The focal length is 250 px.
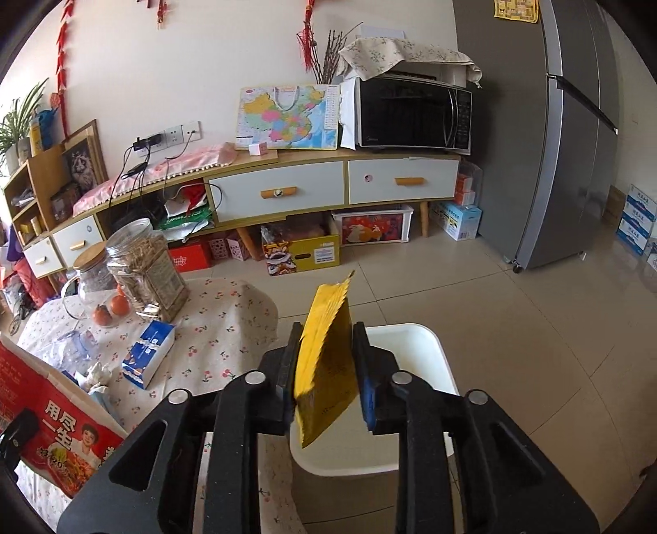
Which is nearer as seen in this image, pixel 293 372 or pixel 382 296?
pixel 293 372

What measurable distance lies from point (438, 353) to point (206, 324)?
35.5 cm

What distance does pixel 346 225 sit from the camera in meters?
1.031

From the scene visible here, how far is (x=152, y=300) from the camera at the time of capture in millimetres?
322

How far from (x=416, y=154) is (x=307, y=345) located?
949mm

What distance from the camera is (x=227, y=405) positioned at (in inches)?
2.37

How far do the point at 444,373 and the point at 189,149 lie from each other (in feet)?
3.855

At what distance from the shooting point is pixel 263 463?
0.197 meters

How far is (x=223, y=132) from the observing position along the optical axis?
35.83 inches

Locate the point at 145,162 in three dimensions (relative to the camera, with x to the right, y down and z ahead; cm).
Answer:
(-75.3, -43.7, 77.4)

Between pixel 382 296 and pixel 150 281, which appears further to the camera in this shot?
pixel 382 296

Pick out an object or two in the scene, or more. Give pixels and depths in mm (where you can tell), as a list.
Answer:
- white bin [427, 349]: 376 mm
- yellow wrapper [327, 362]

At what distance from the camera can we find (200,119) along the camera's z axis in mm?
854

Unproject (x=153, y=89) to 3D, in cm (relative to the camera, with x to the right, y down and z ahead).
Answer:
(-77.3, -78.6, 69.6)

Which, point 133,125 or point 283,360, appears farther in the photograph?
point 133,125

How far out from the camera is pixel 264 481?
0.180 meters

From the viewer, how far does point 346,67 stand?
684 mm

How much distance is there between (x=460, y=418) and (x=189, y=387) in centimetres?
30.9
